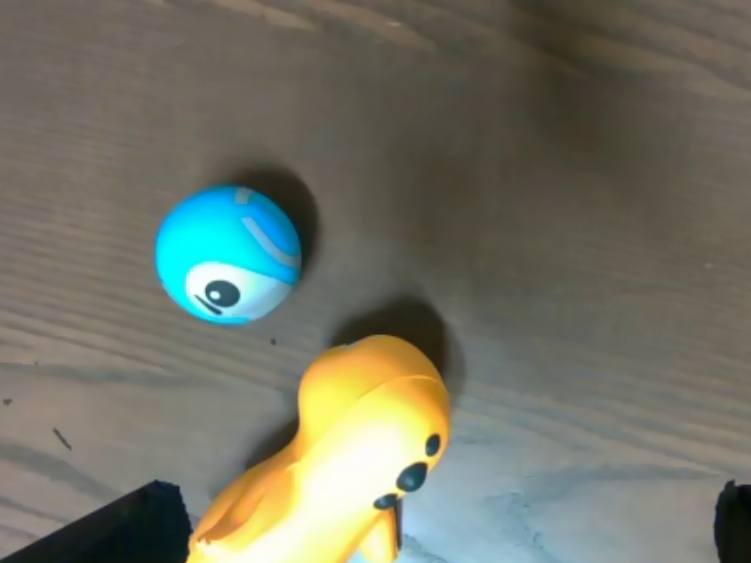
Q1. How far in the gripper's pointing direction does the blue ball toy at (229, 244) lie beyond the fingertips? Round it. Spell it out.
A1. fourteen centimetres

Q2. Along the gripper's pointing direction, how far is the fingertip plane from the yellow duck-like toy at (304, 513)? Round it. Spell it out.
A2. nine centimetres

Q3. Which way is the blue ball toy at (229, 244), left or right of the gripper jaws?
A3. left

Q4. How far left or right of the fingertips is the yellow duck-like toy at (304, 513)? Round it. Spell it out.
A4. left: five centimetres

